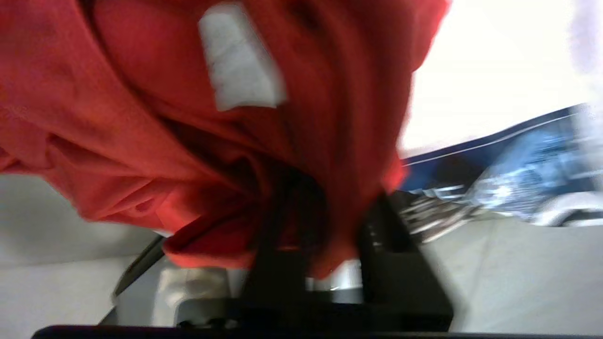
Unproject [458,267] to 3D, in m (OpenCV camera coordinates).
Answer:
(0.378, 0.227, 0.719)

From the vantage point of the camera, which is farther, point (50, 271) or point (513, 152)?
point (50, 271)

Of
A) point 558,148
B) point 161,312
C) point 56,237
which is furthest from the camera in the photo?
point 56,237

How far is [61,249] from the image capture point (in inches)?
26.08

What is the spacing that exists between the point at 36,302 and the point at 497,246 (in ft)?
3.593

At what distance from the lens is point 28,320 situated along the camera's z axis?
755mm

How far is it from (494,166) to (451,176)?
0.80 inches

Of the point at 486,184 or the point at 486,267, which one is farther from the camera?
the point at 486,267

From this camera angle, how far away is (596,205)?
142mm

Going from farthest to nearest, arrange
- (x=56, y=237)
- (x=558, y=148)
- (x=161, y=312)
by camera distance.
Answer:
(x=56, y=237) > (x=161, y=312) > (x=558, y=148)

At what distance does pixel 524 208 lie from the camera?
0.489ft

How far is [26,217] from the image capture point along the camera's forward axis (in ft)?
2.026

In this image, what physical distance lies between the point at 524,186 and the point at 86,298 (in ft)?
2.972

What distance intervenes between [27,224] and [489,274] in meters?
1.031

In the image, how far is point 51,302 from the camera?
73.2 centimetres

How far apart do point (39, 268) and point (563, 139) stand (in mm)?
920

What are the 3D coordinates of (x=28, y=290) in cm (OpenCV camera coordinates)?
(-63.1, 27.9, 71.0)

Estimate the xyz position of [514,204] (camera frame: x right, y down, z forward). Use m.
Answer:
(0.106, 0.016, 0.149)

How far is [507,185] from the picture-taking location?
14.5 cm

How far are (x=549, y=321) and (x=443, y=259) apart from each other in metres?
0.387

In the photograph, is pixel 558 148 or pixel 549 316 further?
pixel 549 316

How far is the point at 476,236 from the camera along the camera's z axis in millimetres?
681

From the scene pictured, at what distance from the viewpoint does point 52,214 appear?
2.034 ft
